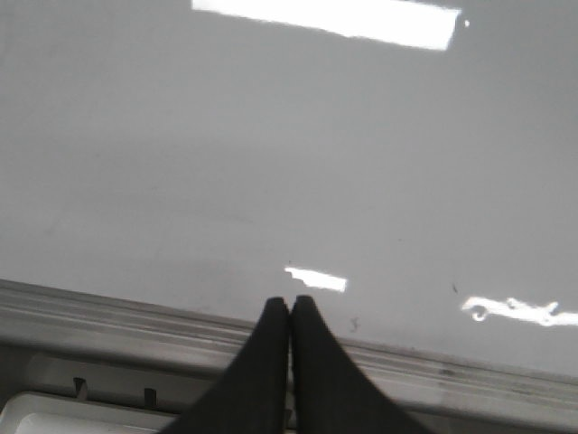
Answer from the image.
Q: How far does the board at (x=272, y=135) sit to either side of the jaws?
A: left by 0.7cm
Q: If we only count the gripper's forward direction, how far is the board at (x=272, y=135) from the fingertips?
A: 6.3cm
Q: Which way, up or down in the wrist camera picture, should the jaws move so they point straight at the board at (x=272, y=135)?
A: up
